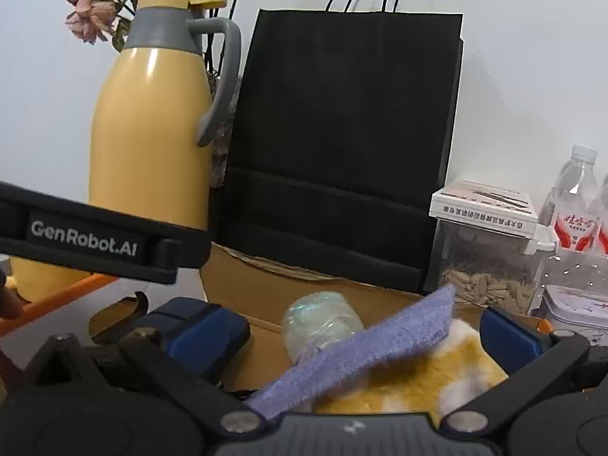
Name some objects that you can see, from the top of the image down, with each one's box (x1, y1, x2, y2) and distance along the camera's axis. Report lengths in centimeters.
black paper bag: [212, 10, 462, 291], 40.5 cm
clear water bottle: [541, 145, 598, 251], 40.0 cm
clear plastic container: [438, 221, 555, 314], 36.1 cm
cardboard box: [201, 245, 481, 391], 33.4 cm
yellow plush toy: [314, 319, 507, 426], 16.2 cm

